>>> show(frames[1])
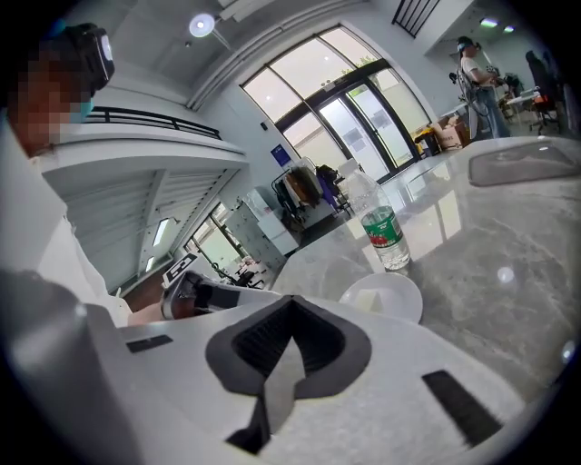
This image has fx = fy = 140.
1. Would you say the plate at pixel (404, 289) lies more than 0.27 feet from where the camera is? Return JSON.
{"answer": true}
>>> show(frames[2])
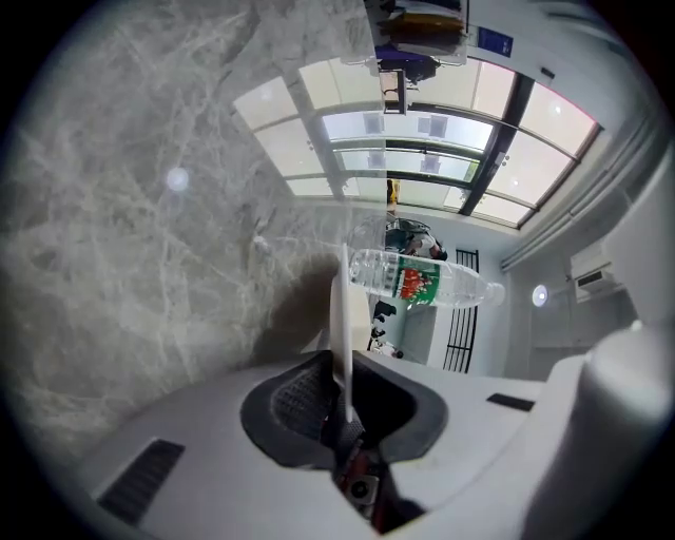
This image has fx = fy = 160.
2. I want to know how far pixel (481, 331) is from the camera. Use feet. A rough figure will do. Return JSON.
{"answer_ft": 12}
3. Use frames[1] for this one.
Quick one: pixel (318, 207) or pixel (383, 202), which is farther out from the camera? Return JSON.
{"answer": "pixel (318, 207)"}
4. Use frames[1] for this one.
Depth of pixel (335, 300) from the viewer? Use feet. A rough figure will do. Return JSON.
{"answer_ft": 1}
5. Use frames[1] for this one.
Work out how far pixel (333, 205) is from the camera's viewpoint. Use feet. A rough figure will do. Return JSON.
{"answer_ft": 10}
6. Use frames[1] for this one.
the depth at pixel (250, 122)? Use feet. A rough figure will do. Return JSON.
{"answer_ft": 9}
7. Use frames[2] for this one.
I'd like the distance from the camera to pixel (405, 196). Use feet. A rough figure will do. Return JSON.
{"answer_ft": 13}
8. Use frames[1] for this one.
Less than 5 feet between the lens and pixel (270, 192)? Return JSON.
{"answer": false}
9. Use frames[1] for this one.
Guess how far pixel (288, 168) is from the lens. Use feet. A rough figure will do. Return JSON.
{"answer_ft": 10}
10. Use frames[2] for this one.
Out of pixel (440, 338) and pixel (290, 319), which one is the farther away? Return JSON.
{"answer": "pixel (440, 338)"}
